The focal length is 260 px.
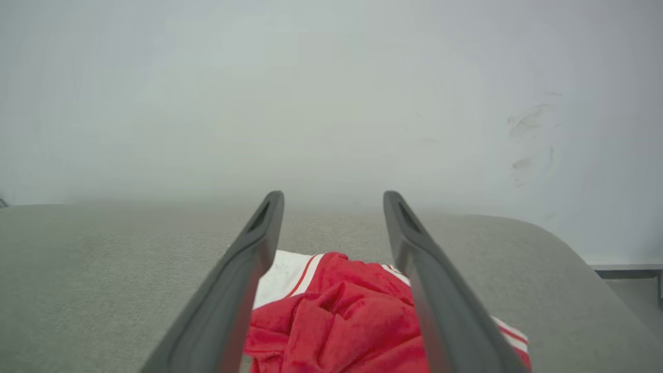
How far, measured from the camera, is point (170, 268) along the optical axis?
31.7cm

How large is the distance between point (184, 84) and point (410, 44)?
430mm

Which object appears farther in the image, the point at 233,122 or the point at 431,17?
the point at 233,122

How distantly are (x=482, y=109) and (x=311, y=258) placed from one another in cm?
43.0

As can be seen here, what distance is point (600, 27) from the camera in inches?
15.82

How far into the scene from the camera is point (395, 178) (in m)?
0.56

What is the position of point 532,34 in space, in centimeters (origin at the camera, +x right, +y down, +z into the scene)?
(34.7, -25.7, 41.6)

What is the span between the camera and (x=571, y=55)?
427 mm

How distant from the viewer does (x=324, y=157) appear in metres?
0.55

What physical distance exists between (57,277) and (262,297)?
0.28m

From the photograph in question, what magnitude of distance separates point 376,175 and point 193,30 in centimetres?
44.6

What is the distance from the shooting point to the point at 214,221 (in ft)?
1.34

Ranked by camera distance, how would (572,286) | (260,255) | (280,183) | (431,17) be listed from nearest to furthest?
(260,255) → (572,286) → (431,17) → (280,183)

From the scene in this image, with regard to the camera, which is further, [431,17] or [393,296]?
[431,17]

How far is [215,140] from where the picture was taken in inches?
21.30

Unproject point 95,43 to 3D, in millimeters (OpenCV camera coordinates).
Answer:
(-449, -269, 458)

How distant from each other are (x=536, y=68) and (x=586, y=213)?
1.315 ft

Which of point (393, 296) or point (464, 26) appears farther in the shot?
point (464, 26)

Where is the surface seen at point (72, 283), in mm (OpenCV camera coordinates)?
(-320, 124, 297)

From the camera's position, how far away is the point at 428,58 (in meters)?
0.44

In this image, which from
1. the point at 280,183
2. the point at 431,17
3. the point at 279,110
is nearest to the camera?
the point at 431,17

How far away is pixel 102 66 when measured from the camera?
1.568ft

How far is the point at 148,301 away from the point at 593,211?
898 millimetres
